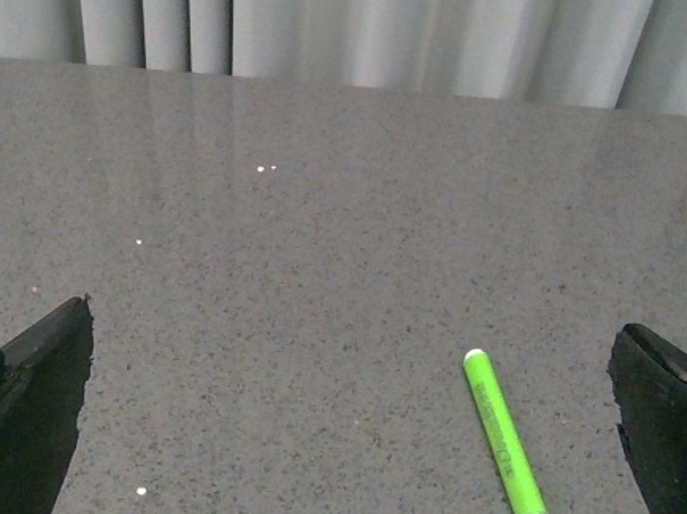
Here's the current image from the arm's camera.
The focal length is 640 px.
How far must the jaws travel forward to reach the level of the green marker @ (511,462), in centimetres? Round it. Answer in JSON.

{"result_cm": 13}

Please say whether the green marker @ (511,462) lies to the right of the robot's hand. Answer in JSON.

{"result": true}

